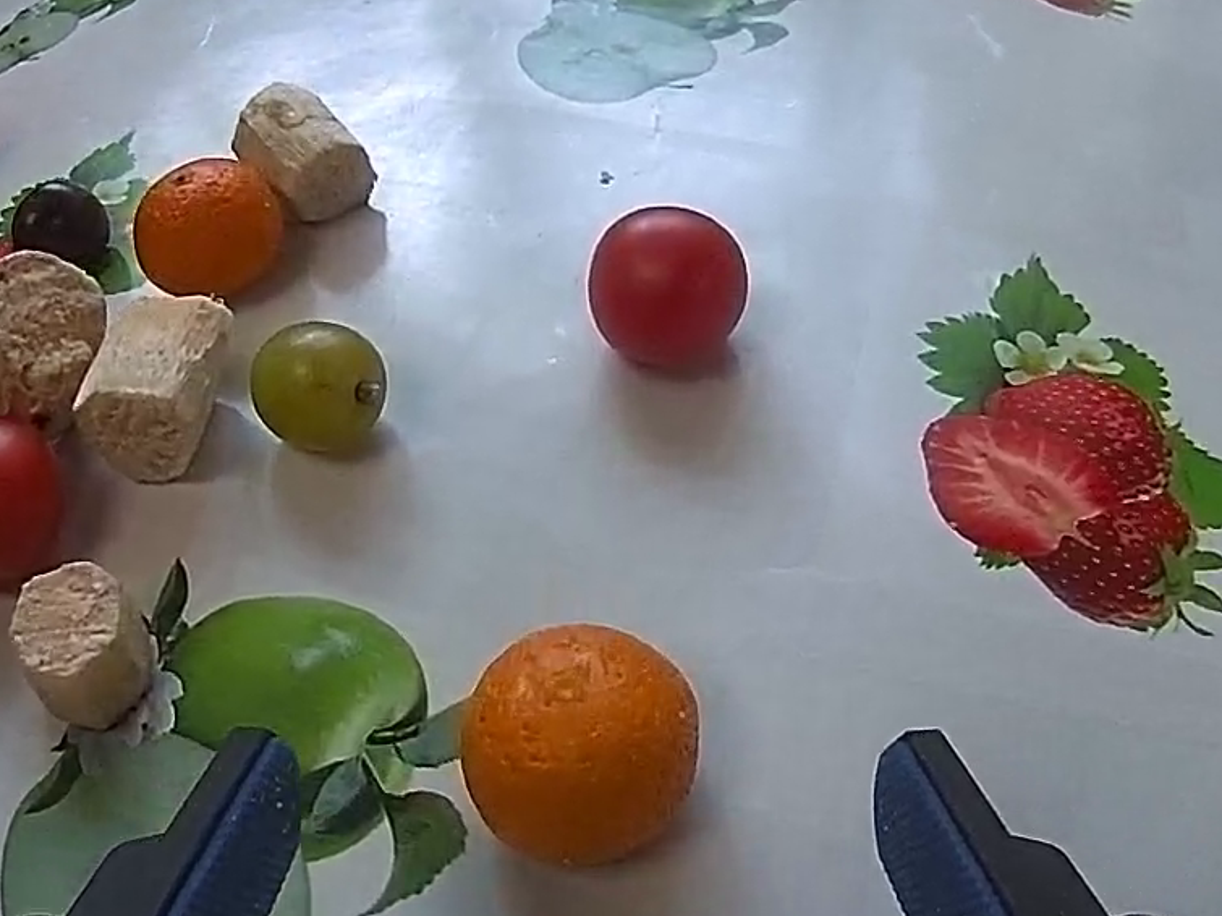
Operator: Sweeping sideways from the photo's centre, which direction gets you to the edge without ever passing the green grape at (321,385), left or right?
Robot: right
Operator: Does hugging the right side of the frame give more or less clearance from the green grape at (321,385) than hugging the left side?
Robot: more
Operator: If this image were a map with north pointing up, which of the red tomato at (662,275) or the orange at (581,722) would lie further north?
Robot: the red tomato
